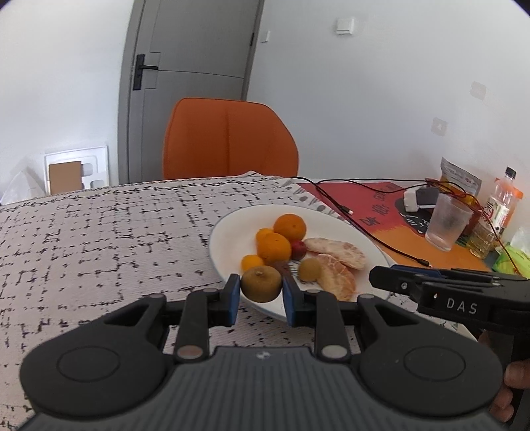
Sweeping the small brown-green fruit at (x=310, y=269) away from the plastic cup means moving it which way in the image, right or left? Answer in JSON. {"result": "left"}
Using a heat-style depth colormap where near is light and far is dark, would the small brown-green fruit at (x=310, y=269) or the plastic cup be the darker patch? Answer the small brown-green fruit at (x=310, y=269) or the plastic cup. Answer in JSON. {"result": "the plastic cup"}
After rotating the image 360 degrees, does the small brown-green fruit at (x=310, y=269) appear to the left of the plastic cup? Answer in JSON. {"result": "yes"}
